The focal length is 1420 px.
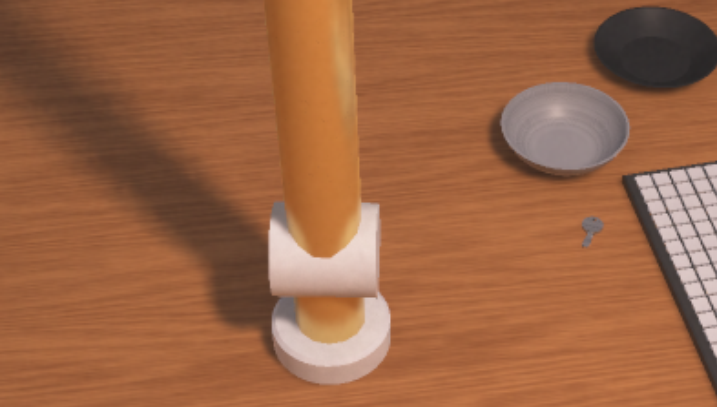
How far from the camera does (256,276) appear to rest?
1.407 m

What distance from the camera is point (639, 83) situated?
61.33 inches

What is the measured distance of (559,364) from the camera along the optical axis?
4.327 ft

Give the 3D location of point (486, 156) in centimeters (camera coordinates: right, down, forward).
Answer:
(13.7, -5.1, 151.7)

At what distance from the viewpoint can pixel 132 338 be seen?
4.451 ft

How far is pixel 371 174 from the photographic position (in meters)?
1.503

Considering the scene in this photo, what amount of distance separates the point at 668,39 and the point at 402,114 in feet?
1.094

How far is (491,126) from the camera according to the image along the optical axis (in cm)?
154.9

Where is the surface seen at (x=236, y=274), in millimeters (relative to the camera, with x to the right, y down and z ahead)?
(-121, 71, 1409)

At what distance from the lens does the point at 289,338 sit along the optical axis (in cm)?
130.6

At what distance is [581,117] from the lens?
5.049ft
